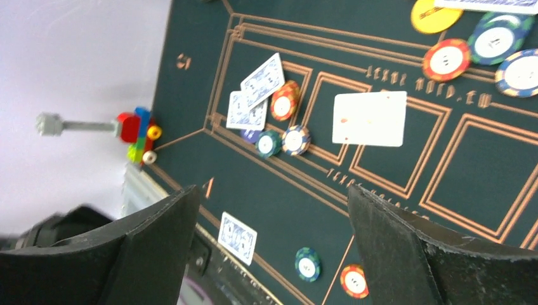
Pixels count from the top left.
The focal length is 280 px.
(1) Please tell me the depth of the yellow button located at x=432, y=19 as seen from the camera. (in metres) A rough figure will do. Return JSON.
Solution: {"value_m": 0.29}
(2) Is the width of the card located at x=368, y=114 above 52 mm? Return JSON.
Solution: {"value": true}
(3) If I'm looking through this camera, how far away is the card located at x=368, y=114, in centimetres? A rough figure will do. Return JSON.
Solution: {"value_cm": 34}
